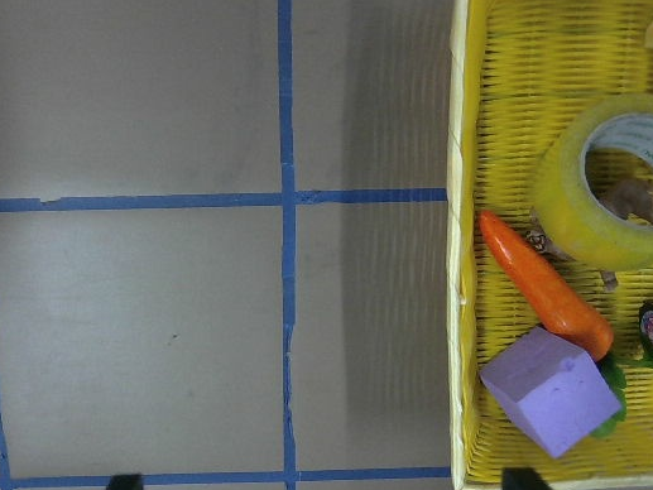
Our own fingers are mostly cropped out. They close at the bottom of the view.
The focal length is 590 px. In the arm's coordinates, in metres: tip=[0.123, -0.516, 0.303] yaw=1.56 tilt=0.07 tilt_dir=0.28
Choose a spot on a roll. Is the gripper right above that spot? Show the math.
Roll: at (635, 125)
Going straight down, the gripper lands at: (286, 282)
Gap right in the image ~ 0.236 m
Gap up in the image ~ 0.111 m
Image right, in the arm's axes = (cos(yaw), sin(yaw)) = (cos(1.56), sin(1.56)) = (0.011, 1.000)
Image up, in the arm's axes = (-sin(yaw), cos(yaw)) = (-1.000, 0.011)
Move = gap right * image right + gap up * image up = 0.236 * (0.011, 1.000) + 0.111 * (-1.000, 0.011) = (-0.108, 0.237) m
Goal = tip + move = (0.123, -0.516) + (-0.108, 0.237) = (0.015, -0.279) m
Length of the move = sqrt((-0.108)**2 + 0.237**2) = 0.260 m
Lined up (within 0.02 m)? 0.260 >= 0.02, so no
